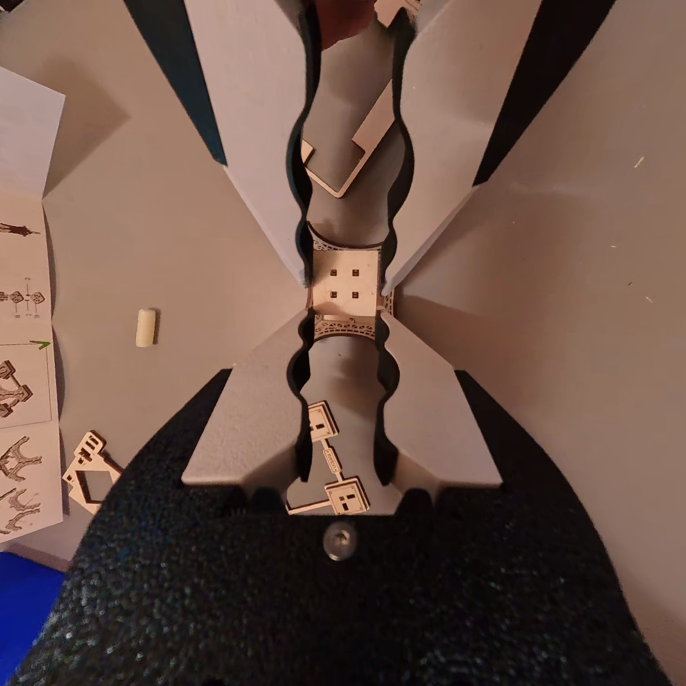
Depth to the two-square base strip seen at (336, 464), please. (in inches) approx. 7.7 inches
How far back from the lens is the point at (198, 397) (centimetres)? approx. 8.4 centimetres
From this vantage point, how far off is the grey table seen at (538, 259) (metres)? approx. 0.156 metres
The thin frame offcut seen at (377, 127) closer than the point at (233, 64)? nope
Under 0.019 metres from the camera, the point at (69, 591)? nope
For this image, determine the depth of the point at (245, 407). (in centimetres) approx. 8.1 centimetres
